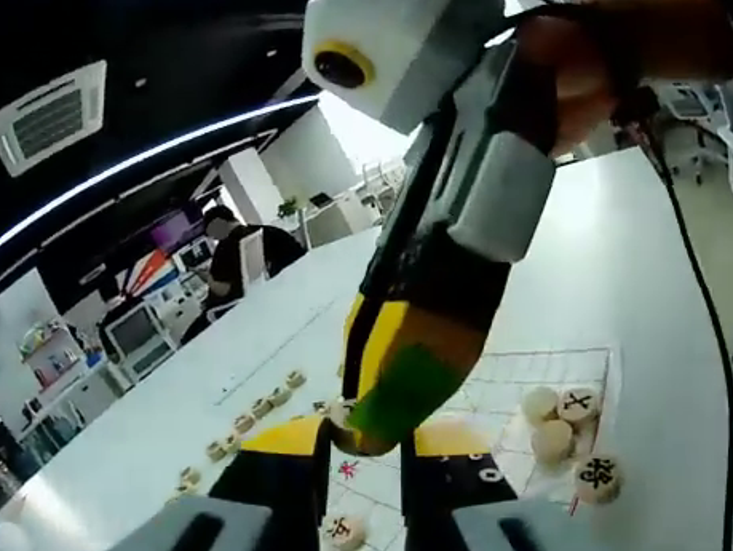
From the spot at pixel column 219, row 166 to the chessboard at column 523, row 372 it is 6.7 m.
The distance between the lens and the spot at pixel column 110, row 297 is 2.1 m.
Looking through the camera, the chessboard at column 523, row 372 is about 0.2 m away.
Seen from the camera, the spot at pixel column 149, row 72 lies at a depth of 2.1 m.
